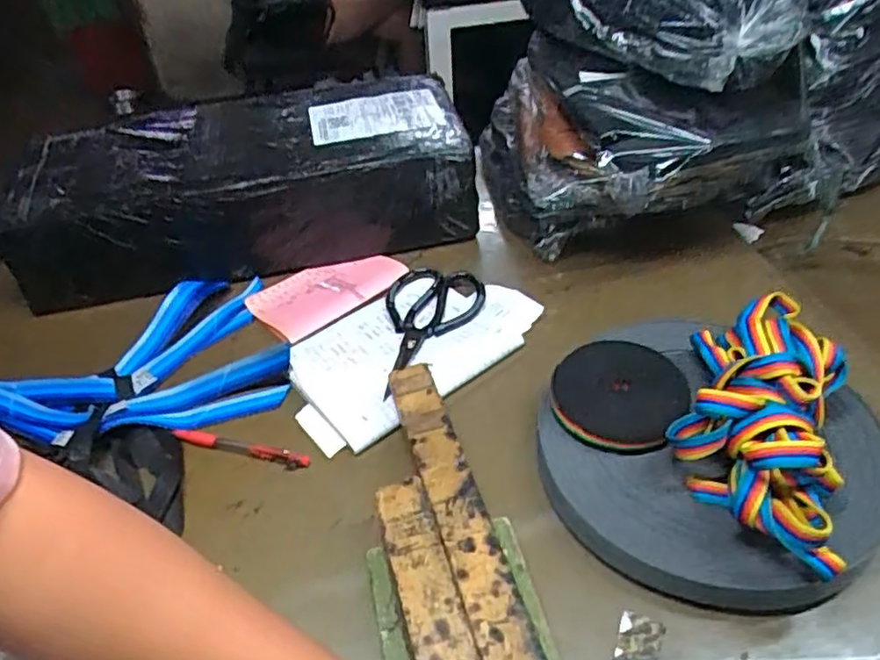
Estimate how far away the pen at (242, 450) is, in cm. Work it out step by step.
Edges: (172, 431), (310, 464)
Actual span across the view ≈ 12.5 cm
Apparent span = √((310 − 172)² + (464 − 431)²) = 142 px
Focal length ≈ 660 px
Depth = focal length × actual span ÷ apparent span = 660 × 12.5 ÷ 142 = 58.1 cm
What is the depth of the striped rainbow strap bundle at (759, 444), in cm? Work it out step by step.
Edges: (787, 294), (787, 550)
Actual span across the view ≈ 19.5 cm
Apparent span = 550 − 294 = 256 px
Depth = focal length × actual span ÷ apparent span = 660 × 19.5 ÷ 256 = 50.3 cm
